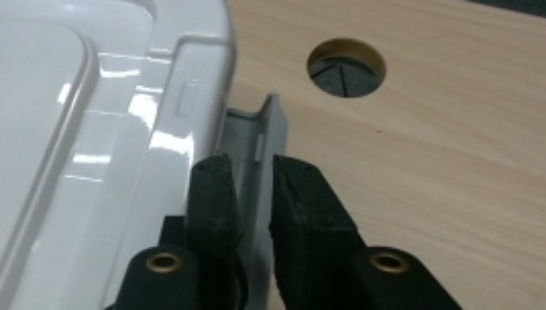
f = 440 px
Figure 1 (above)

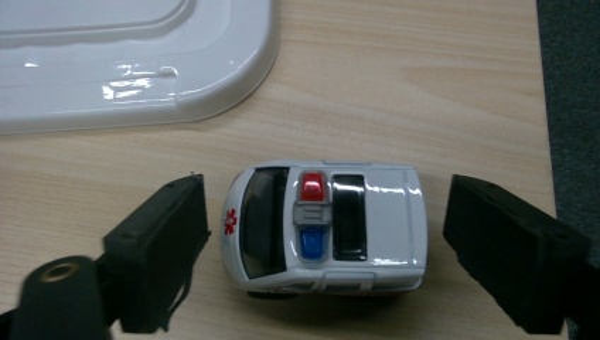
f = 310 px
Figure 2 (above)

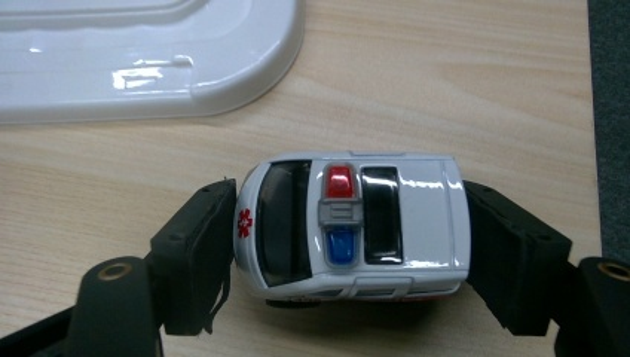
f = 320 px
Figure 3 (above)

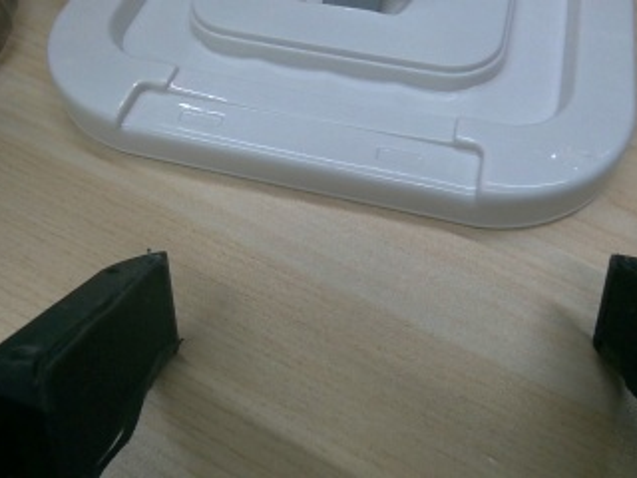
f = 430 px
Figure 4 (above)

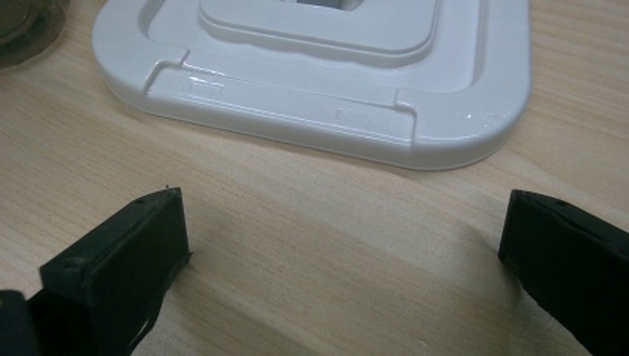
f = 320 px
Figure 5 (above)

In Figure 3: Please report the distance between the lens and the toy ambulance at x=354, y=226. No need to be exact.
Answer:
7 cm
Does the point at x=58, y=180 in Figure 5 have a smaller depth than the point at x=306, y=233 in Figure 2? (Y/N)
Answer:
N
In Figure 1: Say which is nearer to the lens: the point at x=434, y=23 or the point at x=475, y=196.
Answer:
the point at x=475, y=196
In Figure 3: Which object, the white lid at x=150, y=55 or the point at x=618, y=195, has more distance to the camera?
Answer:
the point at x=618, y=195
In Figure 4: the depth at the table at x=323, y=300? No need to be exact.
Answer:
10 cm
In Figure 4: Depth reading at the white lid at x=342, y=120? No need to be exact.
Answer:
12 cm
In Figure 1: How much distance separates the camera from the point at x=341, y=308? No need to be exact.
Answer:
8 cm
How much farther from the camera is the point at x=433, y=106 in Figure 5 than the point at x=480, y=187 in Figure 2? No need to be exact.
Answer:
3 cm
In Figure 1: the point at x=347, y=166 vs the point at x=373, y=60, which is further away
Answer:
the point at x=373, y=60
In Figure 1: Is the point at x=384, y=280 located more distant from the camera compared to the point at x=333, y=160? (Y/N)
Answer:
N
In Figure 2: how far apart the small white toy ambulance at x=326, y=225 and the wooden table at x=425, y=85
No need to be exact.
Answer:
8 cm
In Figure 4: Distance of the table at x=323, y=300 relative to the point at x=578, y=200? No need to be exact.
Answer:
7 cm
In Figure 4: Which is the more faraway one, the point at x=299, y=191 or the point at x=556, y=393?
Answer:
the point at x=299, y=191
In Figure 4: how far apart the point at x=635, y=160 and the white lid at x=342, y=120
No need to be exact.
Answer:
8 cm
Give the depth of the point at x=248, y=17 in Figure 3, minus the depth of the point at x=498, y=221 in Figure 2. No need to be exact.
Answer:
5 cm
